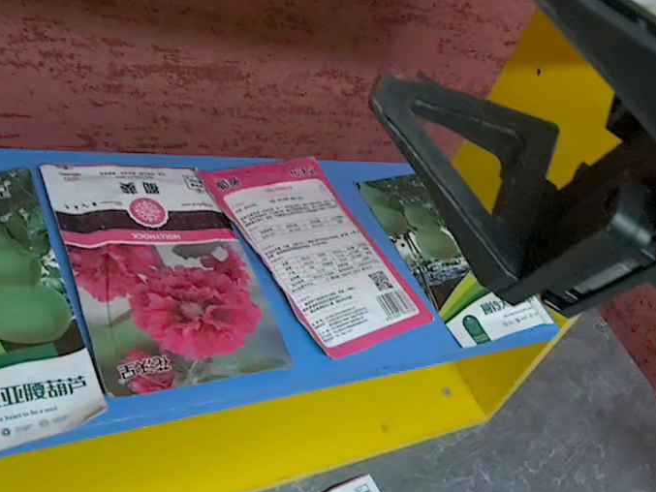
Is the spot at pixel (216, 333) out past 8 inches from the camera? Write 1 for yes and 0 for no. 1
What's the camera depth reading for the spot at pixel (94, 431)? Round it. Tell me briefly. 14 inches.
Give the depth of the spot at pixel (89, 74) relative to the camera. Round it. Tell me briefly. I'd estimate 24 inches.
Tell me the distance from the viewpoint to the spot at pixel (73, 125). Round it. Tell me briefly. The spot at pixel (73, 125) sits about 25 inches away.
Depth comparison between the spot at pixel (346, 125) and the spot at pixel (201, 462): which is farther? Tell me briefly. I think the spot at pixel (346, 125).
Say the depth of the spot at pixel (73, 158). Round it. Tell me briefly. The depth is 19 inches.
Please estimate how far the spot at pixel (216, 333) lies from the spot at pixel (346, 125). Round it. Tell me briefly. Close to 16 inches.
